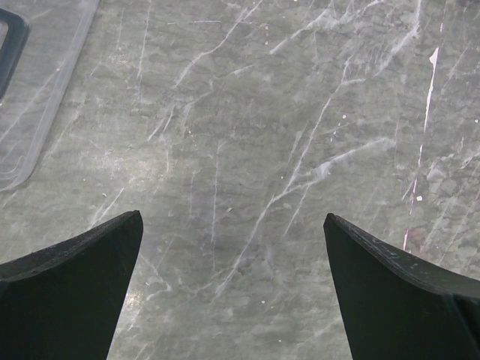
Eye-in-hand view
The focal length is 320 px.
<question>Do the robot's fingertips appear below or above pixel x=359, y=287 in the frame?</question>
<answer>above</answer>
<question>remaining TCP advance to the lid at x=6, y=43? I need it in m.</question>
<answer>0.185 m</answer>
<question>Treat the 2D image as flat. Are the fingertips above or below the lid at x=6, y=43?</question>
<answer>below</answer>
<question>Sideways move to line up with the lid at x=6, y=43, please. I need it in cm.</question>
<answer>left: 20.2 cm</answer>
